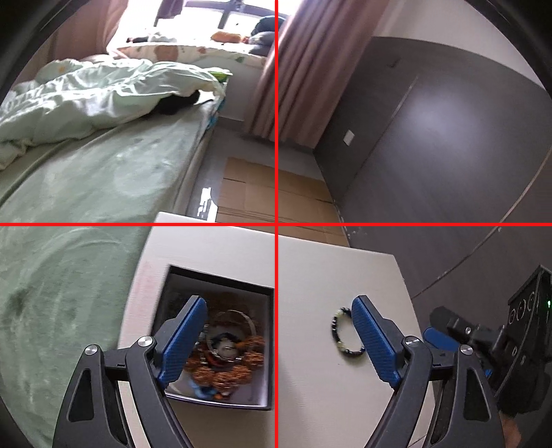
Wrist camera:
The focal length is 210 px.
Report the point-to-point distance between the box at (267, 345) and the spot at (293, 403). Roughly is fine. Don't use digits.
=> Eighty-seven millimetres.
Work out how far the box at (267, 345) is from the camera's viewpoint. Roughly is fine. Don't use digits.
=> One hundred sixty-eight millimetres.
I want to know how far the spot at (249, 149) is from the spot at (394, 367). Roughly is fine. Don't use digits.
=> One thousand four hundred eighty-seven millimetres.
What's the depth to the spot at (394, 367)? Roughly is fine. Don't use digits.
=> Sixty-two millimetres.
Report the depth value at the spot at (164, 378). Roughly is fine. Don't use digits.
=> Fifty-eight millimetres.
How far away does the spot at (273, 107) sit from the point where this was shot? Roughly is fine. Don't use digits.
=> One thousand two hundred forty-five millimetres.
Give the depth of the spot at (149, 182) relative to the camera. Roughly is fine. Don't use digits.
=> Three hundred eleven millimetres.
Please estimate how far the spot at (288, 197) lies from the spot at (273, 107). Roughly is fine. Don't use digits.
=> Six hundred eighty-three millimetres.
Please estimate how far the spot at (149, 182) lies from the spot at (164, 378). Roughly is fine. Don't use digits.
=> Three hundred forty-five millimetres.
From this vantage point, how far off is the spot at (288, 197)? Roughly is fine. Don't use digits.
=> One thousand one hundred fifty-three millimetres.
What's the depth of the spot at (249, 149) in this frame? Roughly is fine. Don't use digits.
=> One thousand three hundred sixty-eight millimetres.
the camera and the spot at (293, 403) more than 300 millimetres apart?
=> No.
